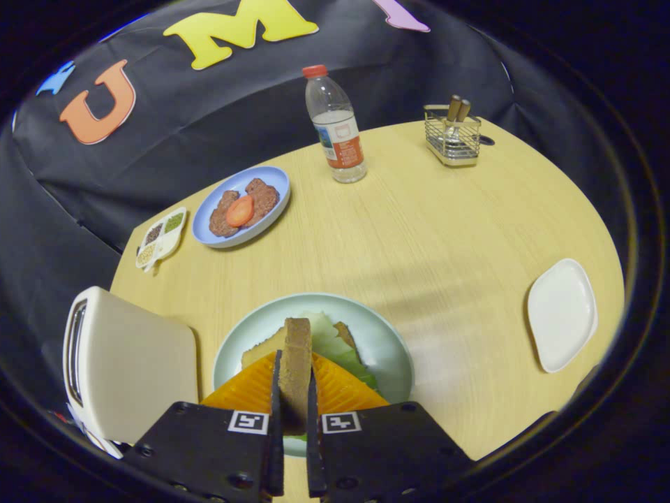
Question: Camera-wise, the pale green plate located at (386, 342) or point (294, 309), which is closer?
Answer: The pale green plate located at (386, 342).

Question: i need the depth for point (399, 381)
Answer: 16.7 cm.

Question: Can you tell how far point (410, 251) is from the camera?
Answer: 27.1 cm.

